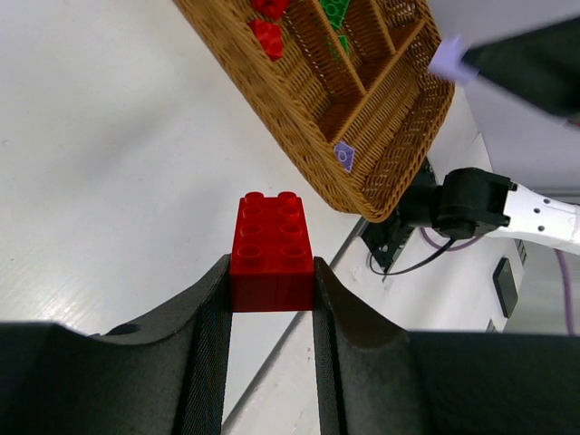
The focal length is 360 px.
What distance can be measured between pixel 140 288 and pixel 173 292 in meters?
0.032

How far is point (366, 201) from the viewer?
1.349 ft

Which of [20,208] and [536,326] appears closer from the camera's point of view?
[20,208]

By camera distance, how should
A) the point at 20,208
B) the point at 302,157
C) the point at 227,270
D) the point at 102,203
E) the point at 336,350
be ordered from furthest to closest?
the point at 302,157, the point at 102,203, the point at 20,208, the point at 227,270, the point at 336,350

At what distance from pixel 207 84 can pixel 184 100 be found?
31 millimetres

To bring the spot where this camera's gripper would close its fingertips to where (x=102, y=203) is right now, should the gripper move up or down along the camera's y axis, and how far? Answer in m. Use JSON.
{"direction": "up", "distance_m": 0.031}

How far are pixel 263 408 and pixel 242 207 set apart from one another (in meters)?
0.323

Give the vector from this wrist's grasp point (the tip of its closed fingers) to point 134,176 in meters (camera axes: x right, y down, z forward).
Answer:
(-0.127, -0.055, 0.156)

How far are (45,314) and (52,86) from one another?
17.4cm

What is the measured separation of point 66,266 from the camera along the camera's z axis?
276 millimetres

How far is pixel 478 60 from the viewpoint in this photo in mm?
230

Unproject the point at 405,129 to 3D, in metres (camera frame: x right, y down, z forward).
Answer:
(0.173, -0.134, 0.524)

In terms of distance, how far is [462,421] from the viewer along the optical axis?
29mm

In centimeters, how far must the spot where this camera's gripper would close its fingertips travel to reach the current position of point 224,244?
22.3

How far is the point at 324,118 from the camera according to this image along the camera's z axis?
1.377ft

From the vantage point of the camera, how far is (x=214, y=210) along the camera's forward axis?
356 mm

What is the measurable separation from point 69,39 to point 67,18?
0.051 feet

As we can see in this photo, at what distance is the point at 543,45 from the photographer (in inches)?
8.42

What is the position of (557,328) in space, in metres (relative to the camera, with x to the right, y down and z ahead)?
(0.911, 0.368, 1.187)

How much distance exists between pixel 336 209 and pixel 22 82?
33.7cm

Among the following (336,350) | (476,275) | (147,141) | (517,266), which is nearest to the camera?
(336,350)

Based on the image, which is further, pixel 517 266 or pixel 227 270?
pixel 517 266

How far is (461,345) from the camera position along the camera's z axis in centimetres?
3.3

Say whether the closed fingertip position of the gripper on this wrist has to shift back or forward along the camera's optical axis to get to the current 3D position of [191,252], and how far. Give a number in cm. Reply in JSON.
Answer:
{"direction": "forward", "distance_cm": 19.3}

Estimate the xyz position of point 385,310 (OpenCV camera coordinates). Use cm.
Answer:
(15.2, 14.3, 55.7)

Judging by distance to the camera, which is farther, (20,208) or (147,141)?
(147,141)

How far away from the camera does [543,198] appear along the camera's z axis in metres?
0.421
